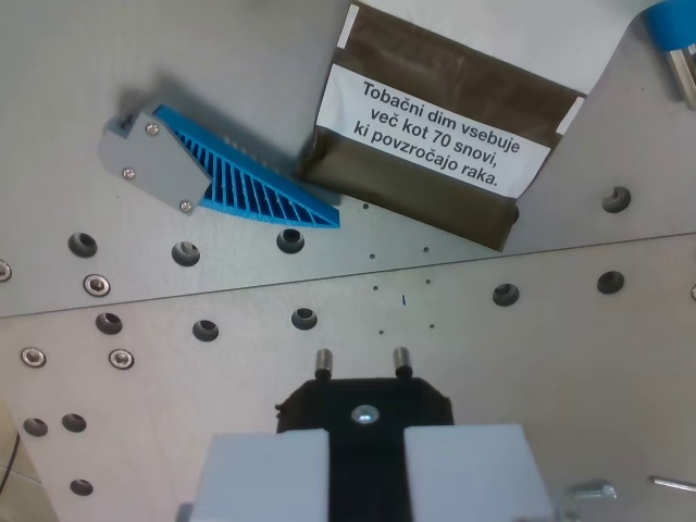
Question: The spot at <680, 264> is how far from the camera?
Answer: About 0.454 m

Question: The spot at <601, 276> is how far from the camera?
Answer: About 0.456 m

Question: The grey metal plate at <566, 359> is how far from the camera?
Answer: About 0.487 m

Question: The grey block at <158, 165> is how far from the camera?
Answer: About 0.370 m

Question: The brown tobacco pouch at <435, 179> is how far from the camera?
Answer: About 0.404 m

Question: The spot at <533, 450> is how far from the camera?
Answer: About 0.527 m

